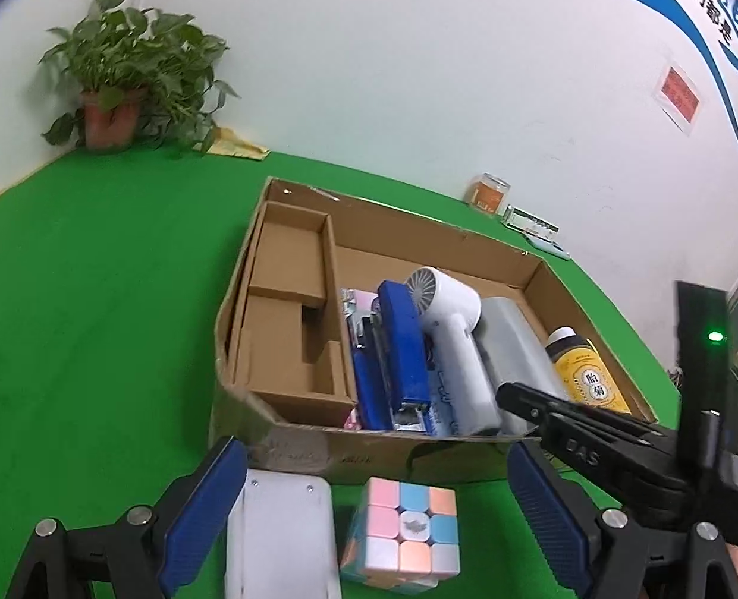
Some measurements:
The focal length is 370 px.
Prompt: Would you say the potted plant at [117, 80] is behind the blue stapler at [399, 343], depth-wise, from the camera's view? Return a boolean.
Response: True

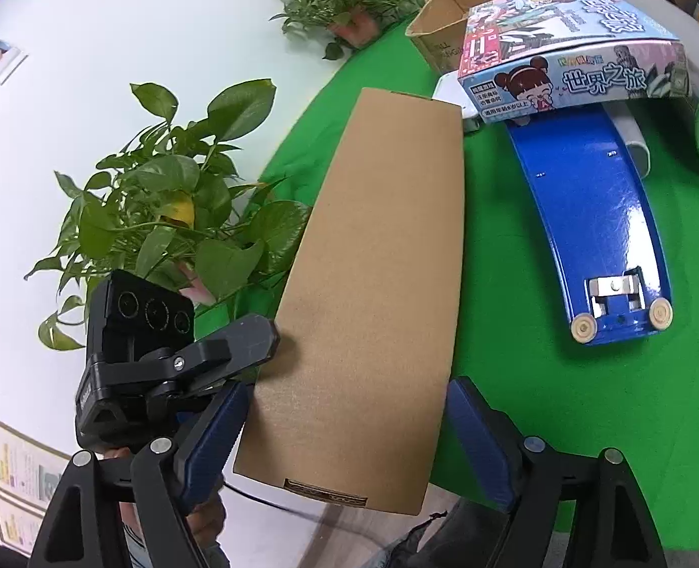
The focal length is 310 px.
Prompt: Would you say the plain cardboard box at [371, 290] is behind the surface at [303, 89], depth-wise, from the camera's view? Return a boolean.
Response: False

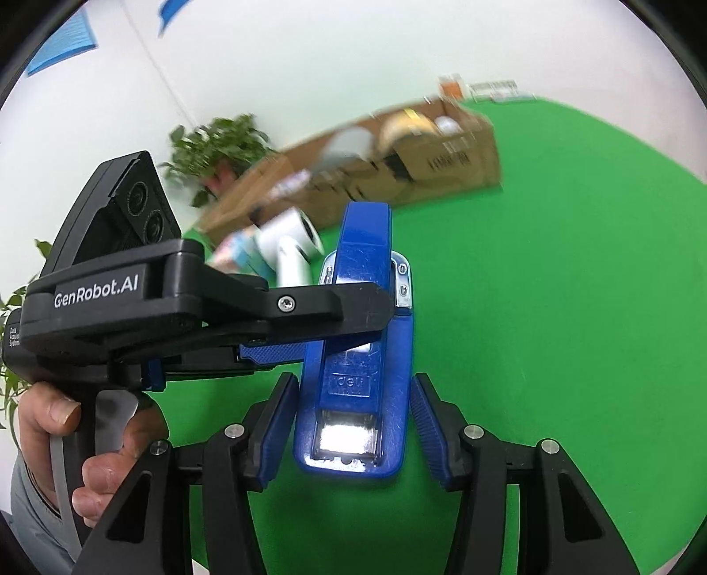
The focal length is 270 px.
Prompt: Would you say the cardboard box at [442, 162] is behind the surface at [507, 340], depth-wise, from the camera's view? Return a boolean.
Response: True

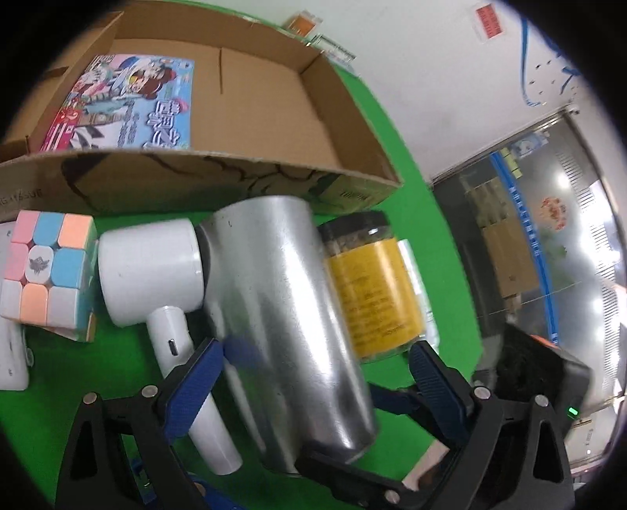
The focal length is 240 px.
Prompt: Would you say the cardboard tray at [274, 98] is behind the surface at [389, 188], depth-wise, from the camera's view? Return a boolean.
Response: True

